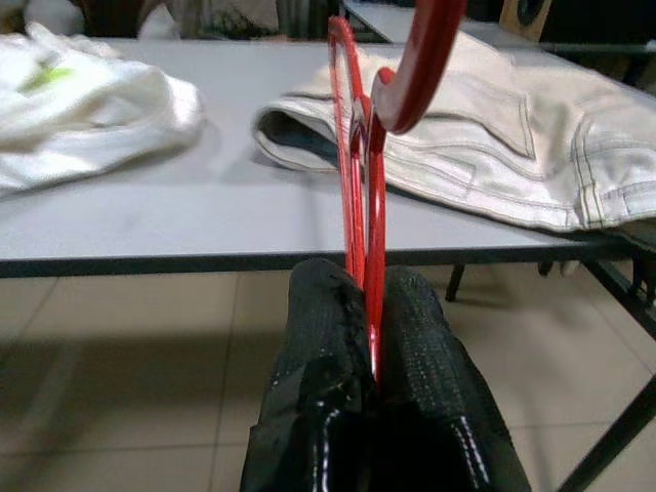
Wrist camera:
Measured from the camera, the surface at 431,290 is 8.1 centimeters away.
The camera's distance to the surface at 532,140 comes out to 40.4 centimeters.
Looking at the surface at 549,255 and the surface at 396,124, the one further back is the surface at 549,255.
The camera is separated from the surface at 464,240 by 31.0 centimeters.
